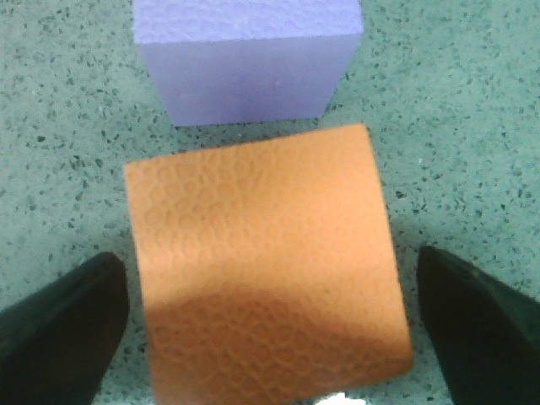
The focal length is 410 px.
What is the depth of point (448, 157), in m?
0.17
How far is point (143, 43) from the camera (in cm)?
10.6
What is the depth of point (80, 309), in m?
0.08
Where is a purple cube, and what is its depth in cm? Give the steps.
Location: (228, 61)
Opposite edges: (145, 62), (348, 62)
Size in pixels = 348 - 145 = 203 px
True size ≈ 5.9 cm
Depth = focal length · true size / size in pixels = 410 · 5.9 / 203 = 11.9 cm
